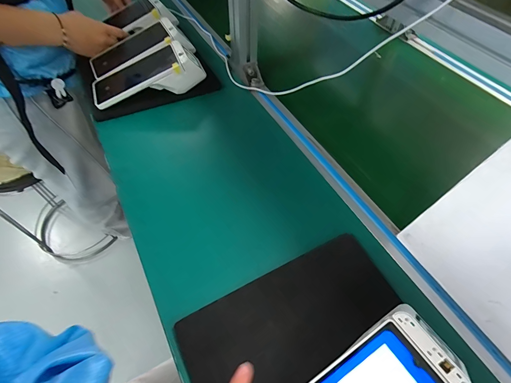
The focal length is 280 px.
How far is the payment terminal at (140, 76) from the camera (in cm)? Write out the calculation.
Endpoints: (98, 108), (197, 58)
Real size ≈ 21.2 cm
Apparent size = √((197 − 98)² + (108 − 58)²) = 111 px
Distance = focal length × real size ÷ apparent size = 280 × 21.2 ÷ 111 = 53.5 cm
